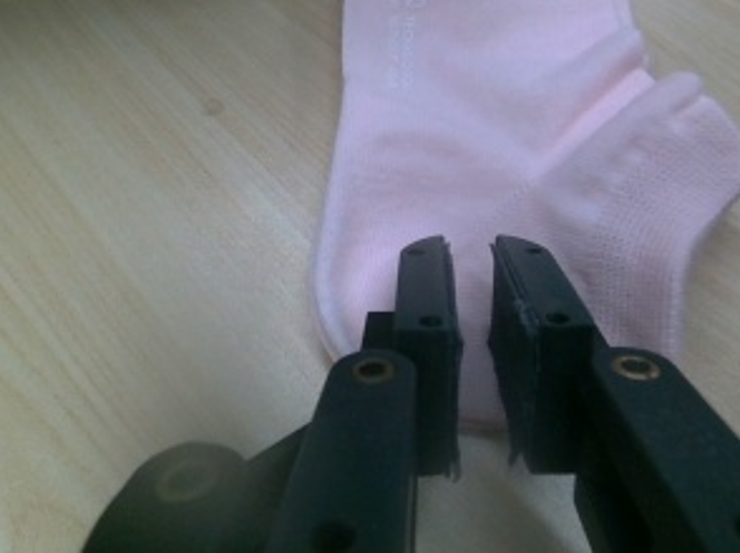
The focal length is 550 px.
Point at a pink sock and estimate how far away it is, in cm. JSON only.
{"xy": [517, 134], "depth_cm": 13.1}
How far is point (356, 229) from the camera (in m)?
0.113
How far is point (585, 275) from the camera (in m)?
0.106
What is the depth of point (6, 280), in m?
0.121
